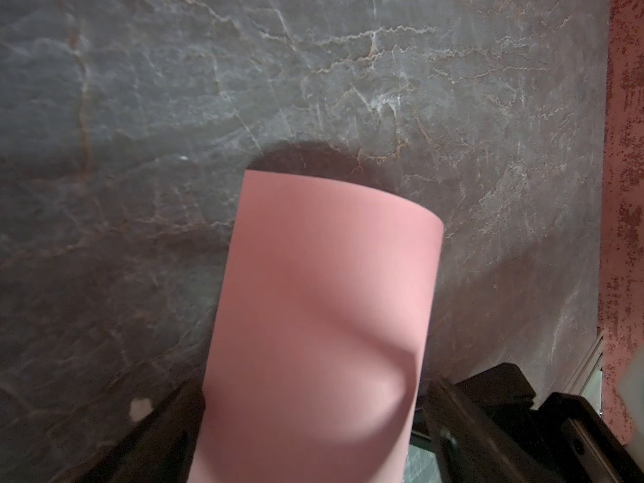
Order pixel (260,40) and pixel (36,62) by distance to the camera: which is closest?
pixel (36,62)
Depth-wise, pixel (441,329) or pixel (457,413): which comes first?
pixel (457,413)
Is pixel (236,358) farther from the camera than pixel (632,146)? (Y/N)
N
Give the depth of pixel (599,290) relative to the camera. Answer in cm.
49.3 cm
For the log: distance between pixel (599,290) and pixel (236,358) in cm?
65.6 cm
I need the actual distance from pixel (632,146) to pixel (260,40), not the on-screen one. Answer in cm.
61.8 cm
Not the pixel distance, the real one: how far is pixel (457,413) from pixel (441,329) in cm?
12.3 cm
